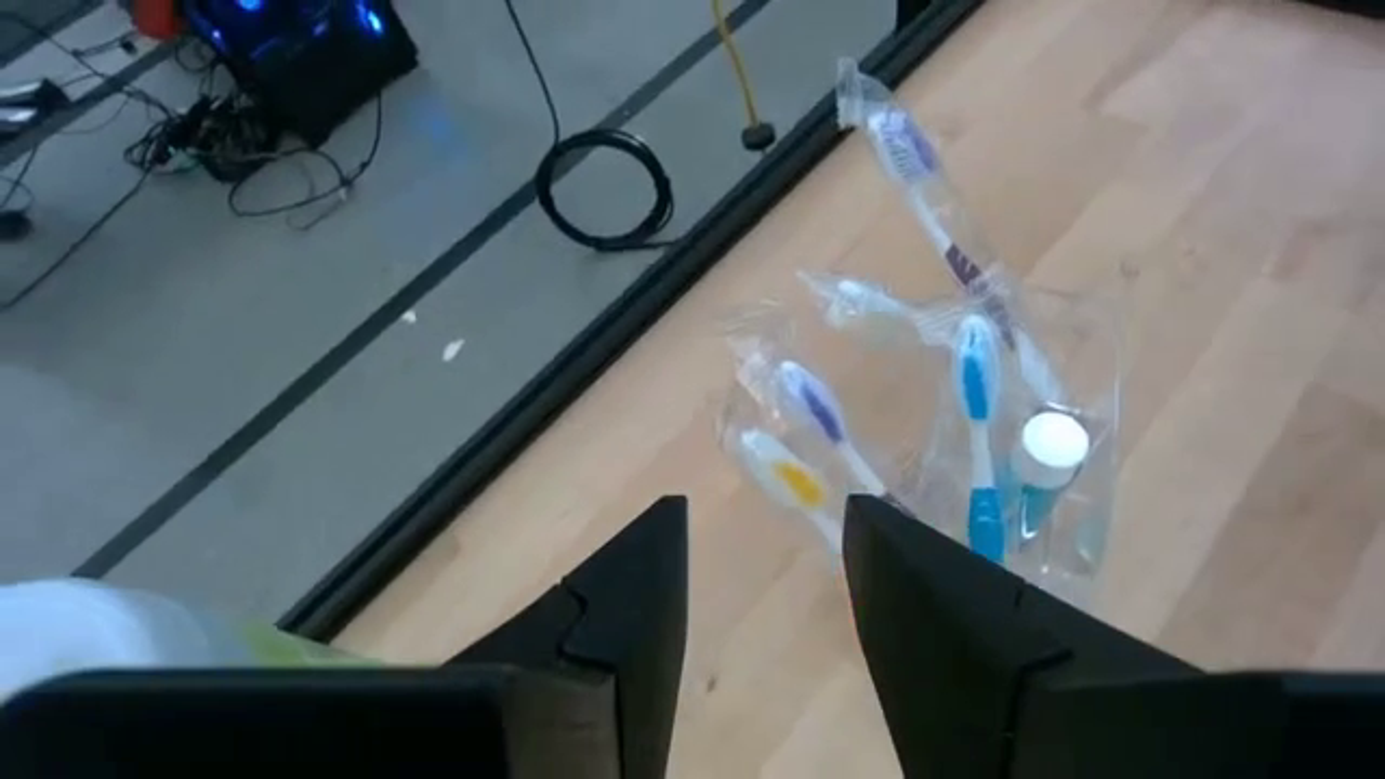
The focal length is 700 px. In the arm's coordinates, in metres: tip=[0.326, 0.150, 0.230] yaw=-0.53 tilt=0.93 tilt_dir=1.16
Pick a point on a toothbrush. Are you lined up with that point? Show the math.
Toothbrush: at (979, 358)
Where the gripper would land if it went straight down: (805, 730)
Gap right in the picture ≈ 0.058 m
Gap up in the picture ≈ 0.072 m
Picture right, in the arm's axes = (cos(yaw), sin(yaw)) = (cos(-0.53), sin(-0.53)) = (0.863, -0.506)
Picture up, in the arm's axes = (-sin(yaw), cos(yaw)) = (0.506, 0.863)
Move = gap right × picture right + gap up × picture up = 0.058 × (0.863, -0.506) + 0.072 × (0.506, 0.863) = (0.086, 0.033) m
New position = tip + move = (0.326, 0.150) + (0.086, 0.033) = (0.412, 0.183) m
Length of the move = √(0.086² + 0.033²) = 0.092 m
Lined up (within 0.02 m)? 0.092 ≥ 0.02, so no
